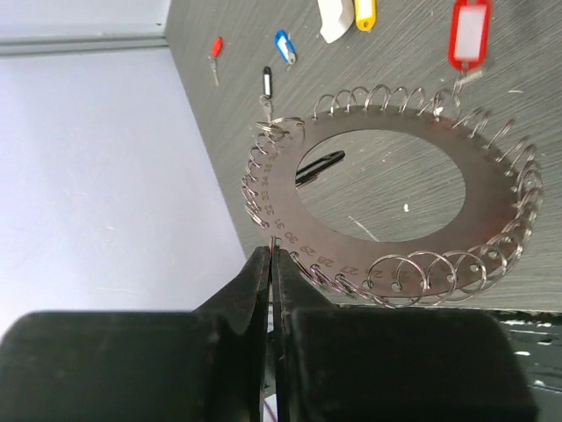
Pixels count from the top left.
Q: From the camera, how far is pixel 110,208 (millimeters)?
A: About 770 mm.
Q: Between pixel 24,250 and pixel 543,255, which is at greater depth?
A: Pixel 24,250.
Q: How far does pixel 64,193 lie from the point of view of this shot (millimeters)?
A: About 735 mm.
Q: Which is the closer of the two, pixel 541,317 or pixel 66,108?
A: Pixel 541,317.
Q: camera to pixel 299,84 distance pls
In millimeters, please.
A: About 466 mm.
Q: Roughly how far is pixel 543,255 from pixel 24,250 in the actual scene (millimeters)?
A: About 829 mm.
